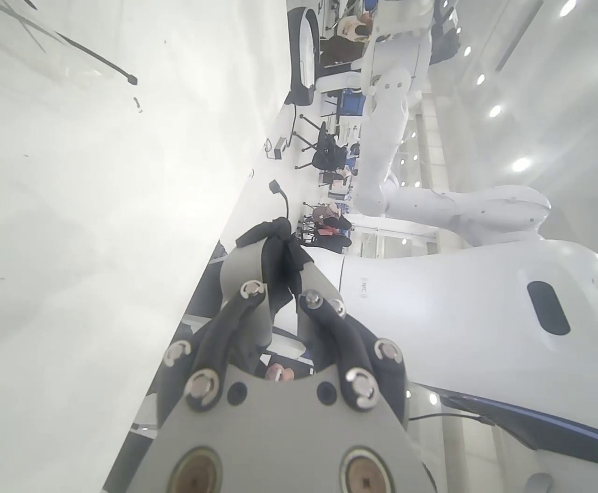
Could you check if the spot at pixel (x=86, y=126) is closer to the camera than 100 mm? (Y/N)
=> N
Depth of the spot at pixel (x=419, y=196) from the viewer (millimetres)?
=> The camera is 487 mm from the spot at pixel (x=419, y=196).
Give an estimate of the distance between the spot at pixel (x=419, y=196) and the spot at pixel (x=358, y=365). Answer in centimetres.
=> Estimated: 53.3 cm.
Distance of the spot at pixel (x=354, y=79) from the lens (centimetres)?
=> Roughly 202.8 cm.
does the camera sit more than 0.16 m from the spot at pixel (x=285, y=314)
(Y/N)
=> Y
